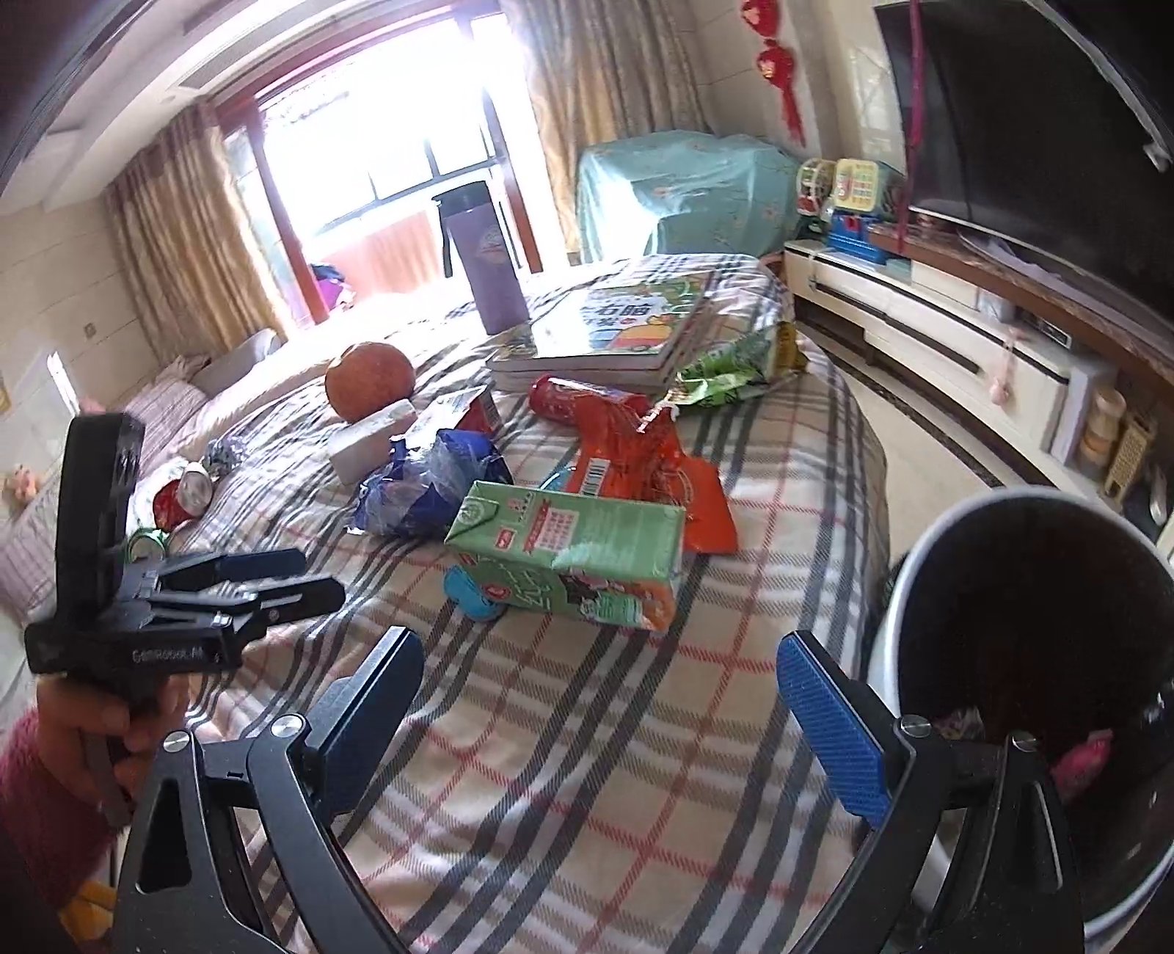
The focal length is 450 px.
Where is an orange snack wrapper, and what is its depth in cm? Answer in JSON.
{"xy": [629, 459], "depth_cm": 19.4}
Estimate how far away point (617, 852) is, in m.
0.114
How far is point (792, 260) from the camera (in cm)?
135.7
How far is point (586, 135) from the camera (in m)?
1.792
